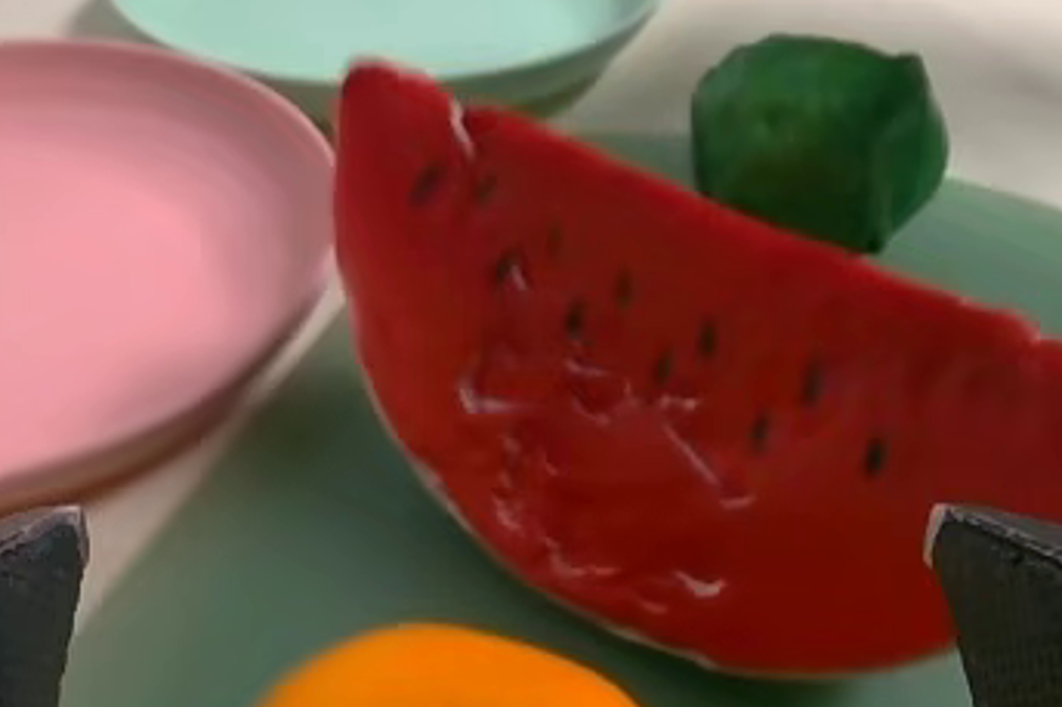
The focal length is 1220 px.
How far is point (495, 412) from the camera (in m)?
0.225
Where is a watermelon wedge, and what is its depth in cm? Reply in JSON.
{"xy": [702, 421], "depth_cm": 20.2}
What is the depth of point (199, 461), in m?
0.273
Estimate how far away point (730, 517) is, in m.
0.201
